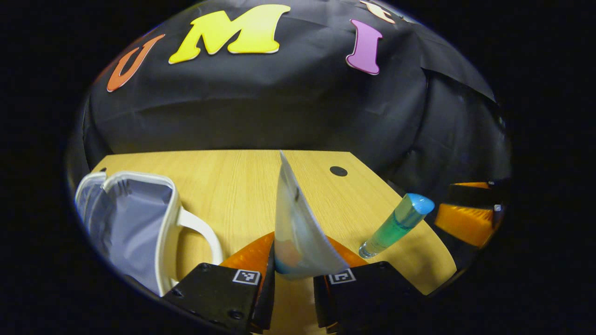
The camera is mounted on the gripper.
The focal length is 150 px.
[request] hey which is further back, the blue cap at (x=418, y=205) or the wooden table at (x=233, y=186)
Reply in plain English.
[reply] That's the wooden table.
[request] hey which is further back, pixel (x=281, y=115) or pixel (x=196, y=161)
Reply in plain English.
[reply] That's pixel (x=281, y=115).
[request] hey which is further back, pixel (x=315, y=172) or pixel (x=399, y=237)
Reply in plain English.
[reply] That's pixel (x=315, y=172).
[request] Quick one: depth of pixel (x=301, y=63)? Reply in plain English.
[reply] It's roughly 12.3in from the lens.
